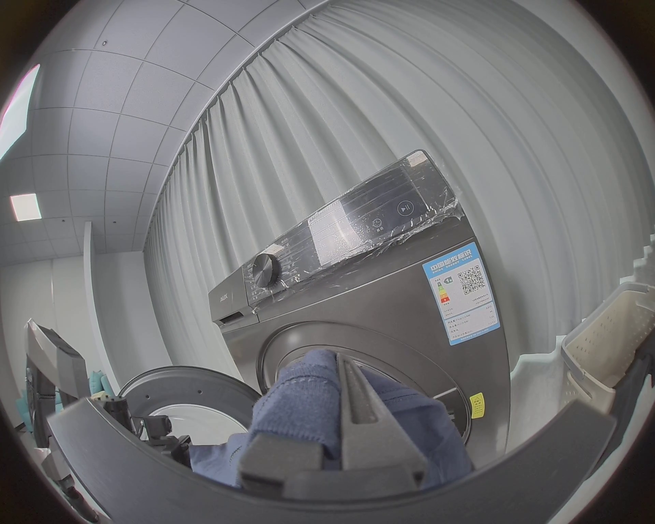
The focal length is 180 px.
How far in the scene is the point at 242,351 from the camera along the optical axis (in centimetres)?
39.6

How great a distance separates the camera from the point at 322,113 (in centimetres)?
81.3

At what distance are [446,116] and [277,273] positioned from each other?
936mm

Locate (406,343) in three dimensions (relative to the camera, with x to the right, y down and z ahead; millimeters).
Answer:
(104, 109, 211)

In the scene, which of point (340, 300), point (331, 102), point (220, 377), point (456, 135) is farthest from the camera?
point (331, 102)

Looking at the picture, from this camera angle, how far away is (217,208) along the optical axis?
1.233 m

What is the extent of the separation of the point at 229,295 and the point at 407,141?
0.876 metres

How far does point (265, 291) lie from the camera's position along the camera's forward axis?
30.6 cm

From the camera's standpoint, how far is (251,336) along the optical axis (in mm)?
362

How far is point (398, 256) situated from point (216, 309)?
456 millimetres

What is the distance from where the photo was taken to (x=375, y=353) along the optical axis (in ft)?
0.787

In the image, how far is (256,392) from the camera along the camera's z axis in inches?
14.46

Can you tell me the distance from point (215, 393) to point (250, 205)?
3.379 feet

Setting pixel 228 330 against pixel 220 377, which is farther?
pixel 228 330

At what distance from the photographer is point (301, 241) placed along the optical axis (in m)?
0.270

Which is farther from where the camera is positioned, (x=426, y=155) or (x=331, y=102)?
(x=331, y=102)

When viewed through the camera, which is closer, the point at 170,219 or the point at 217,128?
the point at 217,128

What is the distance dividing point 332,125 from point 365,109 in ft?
0.653

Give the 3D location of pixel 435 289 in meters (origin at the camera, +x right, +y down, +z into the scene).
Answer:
(0.126, 0.034, 0.187)

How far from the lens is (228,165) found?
115.1 centimetres

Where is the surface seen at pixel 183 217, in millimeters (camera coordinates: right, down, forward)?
(-1538, -468, 1532)

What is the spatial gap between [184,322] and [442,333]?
8.214ft

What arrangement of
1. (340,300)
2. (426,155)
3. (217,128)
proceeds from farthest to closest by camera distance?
(217,128) > (340,300) > (426,155)
